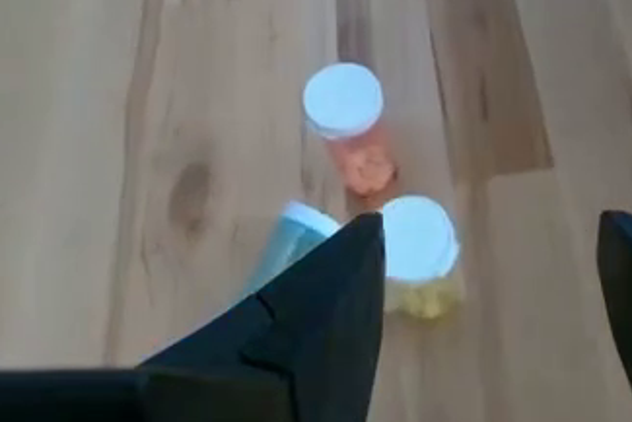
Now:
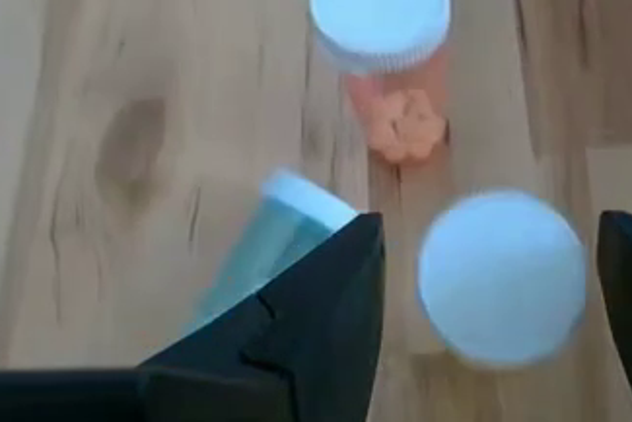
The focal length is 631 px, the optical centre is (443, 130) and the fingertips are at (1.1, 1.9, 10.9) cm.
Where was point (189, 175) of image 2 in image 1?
[229, 214]
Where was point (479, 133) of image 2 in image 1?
[416, 172]
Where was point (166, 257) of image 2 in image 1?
[215, 268]
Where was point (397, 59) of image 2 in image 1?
[354, 130]
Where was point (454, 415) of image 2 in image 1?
[406, 350]
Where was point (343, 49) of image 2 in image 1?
[324, 127]
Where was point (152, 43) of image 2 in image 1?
[198, 128]
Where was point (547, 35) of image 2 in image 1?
[460, 106]
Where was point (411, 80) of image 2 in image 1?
[369, 140]
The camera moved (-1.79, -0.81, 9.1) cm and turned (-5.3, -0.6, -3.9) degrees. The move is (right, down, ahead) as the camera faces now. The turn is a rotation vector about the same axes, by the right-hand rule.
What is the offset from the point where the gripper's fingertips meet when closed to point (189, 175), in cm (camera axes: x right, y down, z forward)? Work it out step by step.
Same point in image 1: (229, 214)
Lens distortion: small
Corrected for the turn = (229, 214) rotated by (5.3, 0.6, 3.9) degrees = (235, 141)
Shift in x = 235 − 189 = 46 px
Pixels from centre = 235 − 443 = -208 px
Depth = (focal length × move right − pixels from centre × move ahead) ÷ shift = (631 × (-1.79) − (-208) × 9.1) ÷ 46 = (-1129.49 − (-1892.8)) ÷ 46 = 763.31 ÷ 46 = 16.6 cm
Right of the camera = (x − centre x) × depth ÷ focal length = (189 − 443) × 16.6 ÷ 631 = -6.7 cm
Down from the camera = (y − centre y) × depth ÷ focal length = (175 − 130) × 16.6 ÷ 631 = 1.2 cm
Offset = (right, down, depth) − fingertips = (-6.7, 1.2, 16.6) − (1.1, 1.9, 10.9) = (-7.8, -0.7, 5.7) cm
Between the fingers? no
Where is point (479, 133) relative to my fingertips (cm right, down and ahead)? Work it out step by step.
Same point in image 1: (416, 172)
Lens distortion: small
Corrected for the turn = (416, 172) rotated by (5.3, 0.6, 3.9) degrees = (422, 112)
Shift in x = 422 − 479 = -57 px
Pixels from centre = 422 − 443 = -21 px
Depth = (focal length × move right − pixels from centre × move ahead) ÷ shift = (631 × (-1.79) − (-21) × 9.1) ÷ (-57) = (-1129.49 − (-191.1)) ÷ (-57) = -938.39 ÷ (-57) = 16.5 cm
Right of the camera = (x − centre x) × depth ÷ focal length = (479 − 443) × 16.5 ÷ 631 = 0.9 cm
Down from the camera = (y − centre y) × depth ÷ focal length = (133 − 130) × 16.5 ÷ 631 = 0.1 cm
Offset = (right, down, depth) − fingertips = (0.9, 0.1, 16.5) − (1.1, 1.9, 10.9) = (-0.2, -1.8, 5.6) cm
Between the fingers? no
